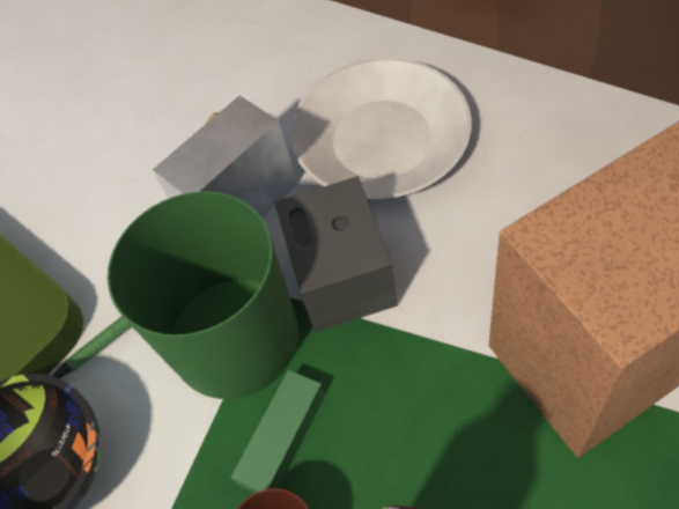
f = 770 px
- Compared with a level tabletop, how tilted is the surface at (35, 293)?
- 0 deg
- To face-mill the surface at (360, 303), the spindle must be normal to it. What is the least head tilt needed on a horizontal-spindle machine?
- 0 deg
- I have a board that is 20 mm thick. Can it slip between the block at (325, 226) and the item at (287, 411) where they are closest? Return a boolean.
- True
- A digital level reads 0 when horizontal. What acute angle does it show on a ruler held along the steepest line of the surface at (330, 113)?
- 30 deg
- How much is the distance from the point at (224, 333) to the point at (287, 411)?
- 88 mm
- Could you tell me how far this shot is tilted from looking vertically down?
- 31 deg
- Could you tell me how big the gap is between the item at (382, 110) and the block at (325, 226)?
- 8 mm
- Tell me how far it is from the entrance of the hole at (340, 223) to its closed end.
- 4 mm
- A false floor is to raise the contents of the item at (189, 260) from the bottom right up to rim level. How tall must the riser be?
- 108 mm
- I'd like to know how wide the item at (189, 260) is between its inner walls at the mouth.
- 96 mm
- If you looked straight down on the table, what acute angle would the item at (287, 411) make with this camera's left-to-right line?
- 64 deg
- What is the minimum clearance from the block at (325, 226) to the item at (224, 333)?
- 8 mm
